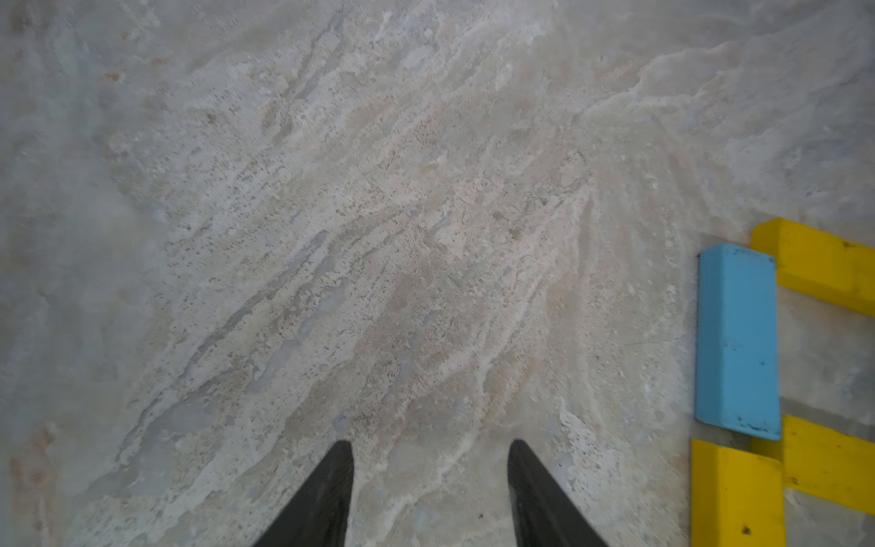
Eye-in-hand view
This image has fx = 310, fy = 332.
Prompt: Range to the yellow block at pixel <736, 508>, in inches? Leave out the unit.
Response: 5.2

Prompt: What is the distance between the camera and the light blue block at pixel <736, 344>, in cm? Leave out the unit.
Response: 15.0

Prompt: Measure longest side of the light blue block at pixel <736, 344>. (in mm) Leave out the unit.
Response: 86

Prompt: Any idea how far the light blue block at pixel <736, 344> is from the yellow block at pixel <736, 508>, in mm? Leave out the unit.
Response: 67

